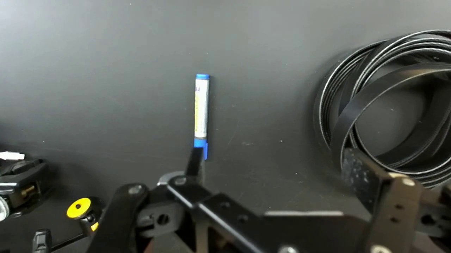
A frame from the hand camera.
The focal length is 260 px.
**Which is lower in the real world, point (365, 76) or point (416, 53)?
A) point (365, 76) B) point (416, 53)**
B

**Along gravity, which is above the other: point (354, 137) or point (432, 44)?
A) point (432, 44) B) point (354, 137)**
B

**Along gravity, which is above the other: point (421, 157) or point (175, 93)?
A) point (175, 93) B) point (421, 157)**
B

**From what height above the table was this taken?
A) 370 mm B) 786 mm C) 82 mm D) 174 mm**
A

